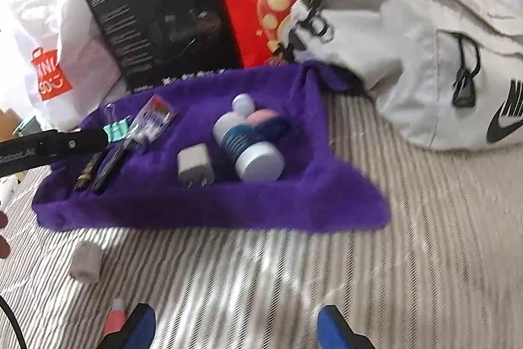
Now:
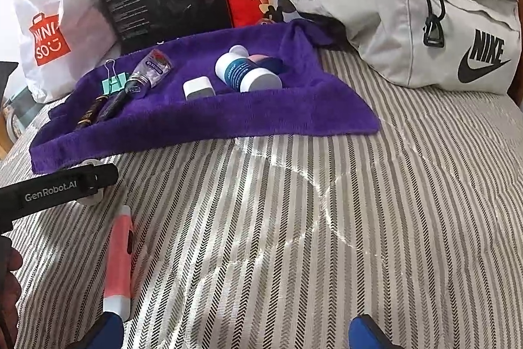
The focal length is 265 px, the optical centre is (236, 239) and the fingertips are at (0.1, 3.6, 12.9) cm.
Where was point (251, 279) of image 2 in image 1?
out of view
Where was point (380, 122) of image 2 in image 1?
[390, 210]
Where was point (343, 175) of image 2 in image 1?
[337, 289]
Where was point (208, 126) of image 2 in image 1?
[202, 214]
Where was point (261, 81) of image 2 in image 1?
[258, 164]
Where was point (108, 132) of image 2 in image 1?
[103, 207]
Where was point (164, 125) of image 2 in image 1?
[157, 209]
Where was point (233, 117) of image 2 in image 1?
[227, 208]
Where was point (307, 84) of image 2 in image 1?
[308, 173]
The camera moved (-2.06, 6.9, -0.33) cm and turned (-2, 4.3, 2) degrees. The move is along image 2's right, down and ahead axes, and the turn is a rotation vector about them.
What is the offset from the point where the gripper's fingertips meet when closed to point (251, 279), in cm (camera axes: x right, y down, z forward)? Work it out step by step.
Match in image 1: out of view, so can't triangulate
Estimated depth ≈ 14.8 cm
Right of the camera = (x - centre x) · depth / focal length = (251 - 236) · 14.8 / 265 = 0.8 cm
Down from the camera = (y - centre y) · depth / focal length = (279 - 239) · 14.8 / 265 = 2.2 cm
From the fingertips = (right, down, depth) - fingertips = (0.8, 2.2, 14.8) - (0.1, 3.6, 12.9) = (0.7, -1.4, 1.9) cm
Between the fingers? no
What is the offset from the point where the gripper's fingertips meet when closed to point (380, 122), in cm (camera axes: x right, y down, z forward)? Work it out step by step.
Match in image 1: (390, 210)
Lens distortion: too large to triangulate
Estimated depth ≈ 19.3 cm
Right of the camera ≈ 12.7 cm
Down from the camera ≈ -10.3 cm
From the fingertips = (right, down, depth) - fingertips = (12.7, -10.3, 19.3) - (0.1, 3.6, 12.9) = (12.6, -13.9, 6.4) cm
Between the fingers? no
